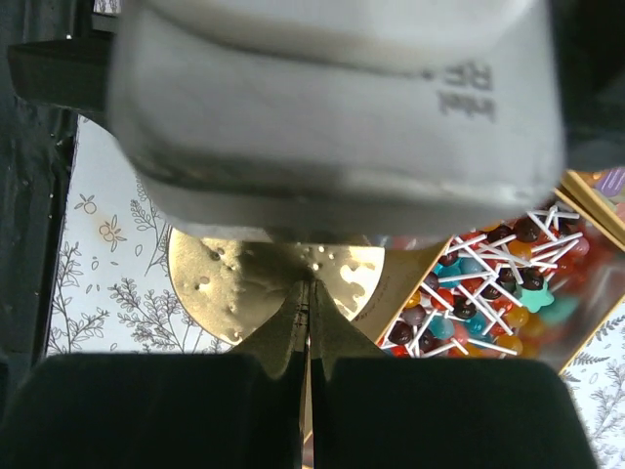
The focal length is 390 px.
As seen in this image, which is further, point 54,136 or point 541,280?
point 541,280

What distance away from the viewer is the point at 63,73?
7.3 cm

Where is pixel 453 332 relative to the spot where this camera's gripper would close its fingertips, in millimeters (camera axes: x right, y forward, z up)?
(87, 84, -38)

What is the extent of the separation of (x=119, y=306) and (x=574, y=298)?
265mm

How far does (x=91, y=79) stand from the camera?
0.075 meters

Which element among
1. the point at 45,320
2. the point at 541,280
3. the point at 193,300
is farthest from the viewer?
the point at 541,280

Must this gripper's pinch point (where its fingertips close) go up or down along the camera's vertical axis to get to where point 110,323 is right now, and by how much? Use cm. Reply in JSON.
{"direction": "down", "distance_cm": 2.7}

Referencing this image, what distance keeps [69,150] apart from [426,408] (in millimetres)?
197

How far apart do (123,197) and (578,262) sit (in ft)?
0.850

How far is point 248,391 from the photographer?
1.42 inches

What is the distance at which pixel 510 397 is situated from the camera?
32mm

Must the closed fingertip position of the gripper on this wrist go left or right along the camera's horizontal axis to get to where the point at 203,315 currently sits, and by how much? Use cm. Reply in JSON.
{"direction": "left", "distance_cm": 3.8}

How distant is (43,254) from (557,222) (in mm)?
278

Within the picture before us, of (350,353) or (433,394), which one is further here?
(350,353)

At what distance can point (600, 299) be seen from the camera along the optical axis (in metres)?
0.223

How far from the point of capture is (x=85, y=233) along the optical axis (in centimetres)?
18.8

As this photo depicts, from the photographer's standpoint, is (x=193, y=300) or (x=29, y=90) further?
(x=193, y=300)

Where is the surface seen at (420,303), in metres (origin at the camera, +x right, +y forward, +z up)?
(0.063, 0.224, -0.038)

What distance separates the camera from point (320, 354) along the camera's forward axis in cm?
7.8

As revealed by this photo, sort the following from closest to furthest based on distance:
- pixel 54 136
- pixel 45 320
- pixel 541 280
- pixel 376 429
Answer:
pixel 376 429 → pixel 54 136 → pixel 45 320 → pixel 541 280

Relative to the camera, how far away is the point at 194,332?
0.217m

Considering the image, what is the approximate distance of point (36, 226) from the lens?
186 mm

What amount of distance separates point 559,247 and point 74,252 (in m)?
0.267

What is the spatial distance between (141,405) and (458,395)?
26 millimetres

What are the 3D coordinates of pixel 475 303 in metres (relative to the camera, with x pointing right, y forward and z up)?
(0.096, 0.227, -0.038)

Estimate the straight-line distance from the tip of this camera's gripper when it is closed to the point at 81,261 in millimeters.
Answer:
124

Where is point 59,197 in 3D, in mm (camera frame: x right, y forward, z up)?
(-123, 183, 20)
